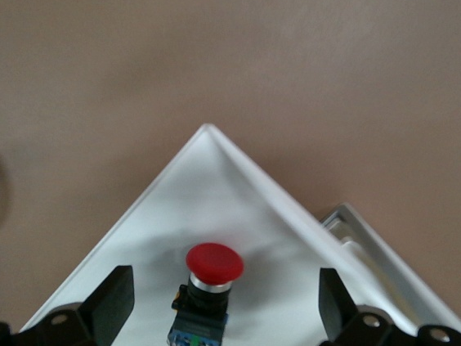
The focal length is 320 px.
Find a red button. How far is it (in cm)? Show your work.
Location: (214, 262)
Opposite edges: (199, 279), (230, 247)
Apparent span = √((230 - 199)² + (279 - 247)²) = 45 px
Real span ≈ 3.1 cm
Distance = focal length · real span / apparent span = 320 · 3.1 / 45 = 22.0 cm
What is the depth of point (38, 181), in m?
0.381
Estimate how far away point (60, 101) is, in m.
0.363
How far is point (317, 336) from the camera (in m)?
0.235
